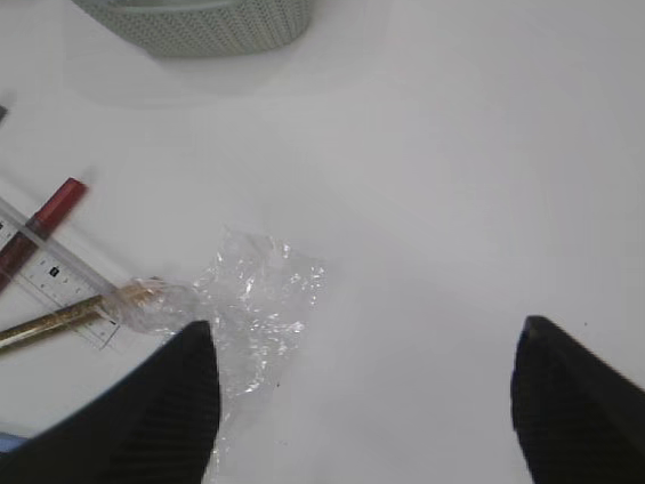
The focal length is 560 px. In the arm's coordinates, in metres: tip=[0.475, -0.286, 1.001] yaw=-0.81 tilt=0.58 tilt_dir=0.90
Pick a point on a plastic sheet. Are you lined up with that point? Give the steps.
Plastic sheet: at (257, 296)
Where the gripper would land: (388, 315)
Error right in the image ≈ -0.082 m
Error up in the image ≈ 0.011 m
Image right, in the arm's axes = (cos(yaw), sin(yaw)) = (cos(-0.81), sin(-0.81)) = (0.689, -0.724)
Image up, in the arm's axes = (-sin(yaw), cos(yaw)) = (0.724, 0.689)
Move = error right · image right + error up · image up = -0.082 · (0.689, -0.724) + 0.011 · (0.724, 0.689) = (-0.049, 0.067) m
Goal = tip + move = (0.475, -0.286) + (-0.049, 0.067) = (0.426, -0.219) m
Distance to move = √((-0.049)² + 0.067²) = 0.083 m
Lined up (within 0.02 m)? 0.083 ≥ 0.02, so no
